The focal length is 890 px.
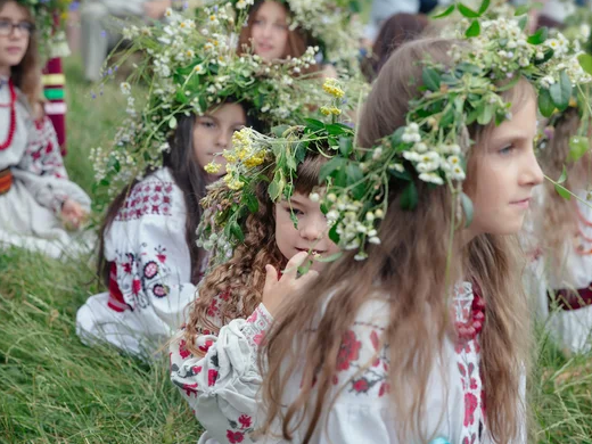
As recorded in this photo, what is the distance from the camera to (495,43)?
72.1 inches

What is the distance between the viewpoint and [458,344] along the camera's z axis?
2.03 metres

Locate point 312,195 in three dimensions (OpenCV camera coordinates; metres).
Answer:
(0.03, -0.06, 1.88)

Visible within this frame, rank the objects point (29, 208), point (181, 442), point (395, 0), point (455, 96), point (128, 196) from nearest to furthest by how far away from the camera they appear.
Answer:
point (455, 96), point (181, 442), point (128, 196), point (29, 208), point (395, 0)

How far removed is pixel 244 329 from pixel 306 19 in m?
2.84

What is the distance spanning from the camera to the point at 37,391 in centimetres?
307

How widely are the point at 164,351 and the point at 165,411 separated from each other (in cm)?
32

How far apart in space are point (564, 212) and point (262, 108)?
152cm

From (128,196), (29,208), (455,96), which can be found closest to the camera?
(455,96)

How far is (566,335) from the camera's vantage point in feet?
12.7

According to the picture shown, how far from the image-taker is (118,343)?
3.44 metres

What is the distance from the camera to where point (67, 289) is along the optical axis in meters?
3.88

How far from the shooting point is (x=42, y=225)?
4.92 m

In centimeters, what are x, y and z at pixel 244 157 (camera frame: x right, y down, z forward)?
(-14, -17, 234)

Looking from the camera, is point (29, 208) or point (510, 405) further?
point (29, 208)

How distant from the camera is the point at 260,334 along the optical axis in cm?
218

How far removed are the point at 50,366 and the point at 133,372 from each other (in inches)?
12.2

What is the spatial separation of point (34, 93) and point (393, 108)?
3540 millimetres

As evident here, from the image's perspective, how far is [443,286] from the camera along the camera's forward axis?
191 cm

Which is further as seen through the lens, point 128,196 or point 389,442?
point 128,196

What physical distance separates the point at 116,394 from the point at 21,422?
1.15 ft

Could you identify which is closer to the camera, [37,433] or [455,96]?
[455,96]

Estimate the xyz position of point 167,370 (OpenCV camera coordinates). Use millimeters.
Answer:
(-442, 512, 3080)
